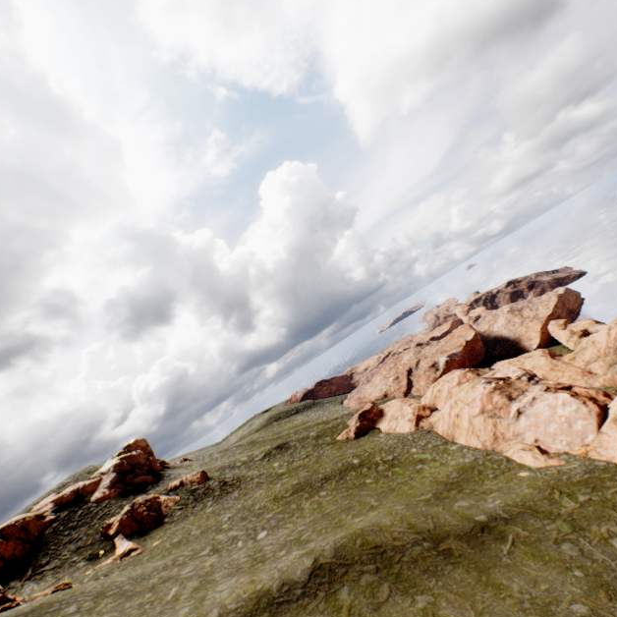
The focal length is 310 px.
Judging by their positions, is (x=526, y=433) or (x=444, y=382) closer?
(x=526, y=433)

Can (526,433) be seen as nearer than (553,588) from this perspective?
No

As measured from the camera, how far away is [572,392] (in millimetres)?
30600

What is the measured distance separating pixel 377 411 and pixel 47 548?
5036 centimetres

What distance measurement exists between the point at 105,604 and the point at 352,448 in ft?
108

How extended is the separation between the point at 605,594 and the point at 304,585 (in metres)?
13.0

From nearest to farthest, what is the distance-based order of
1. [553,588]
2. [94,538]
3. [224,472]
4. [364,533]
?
[553,588] < [364,533] < [94,538] < [224,472]

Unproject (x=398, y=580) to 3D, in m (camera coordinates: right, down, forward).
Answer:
(4.51, 13.68, 15.74)

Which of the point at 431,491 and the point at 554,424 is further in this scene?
the point at 554,424

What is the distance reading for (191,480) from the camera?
43.3 meters

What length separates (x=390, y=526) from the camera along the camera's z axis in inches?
780

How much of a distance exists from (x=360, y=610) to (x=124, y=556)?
29.1 metres

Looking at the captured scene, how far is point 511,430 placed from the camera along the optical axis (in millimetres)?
31054

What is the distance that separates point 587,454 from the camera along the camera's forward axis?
25046 millimetres

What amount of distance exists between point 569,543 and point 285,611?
47.5ft

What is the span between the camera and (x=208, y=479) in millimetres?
43910

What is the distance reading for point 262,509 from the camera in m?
33.3

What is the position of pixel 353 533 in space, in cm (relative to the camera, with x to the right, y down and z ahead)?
(278, 1406, 1948)

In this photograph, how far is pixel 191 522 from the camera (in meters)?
35.4

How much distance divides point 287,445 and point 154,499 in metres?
22.8

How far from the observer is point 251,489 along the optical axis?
39.9 meters

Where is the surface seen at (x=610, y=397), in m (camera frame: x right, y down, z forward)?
(27.64, 8.23, 28.82)

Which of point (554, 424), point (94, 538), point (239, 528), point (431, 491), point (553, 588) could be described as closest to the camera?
point (553, 588)
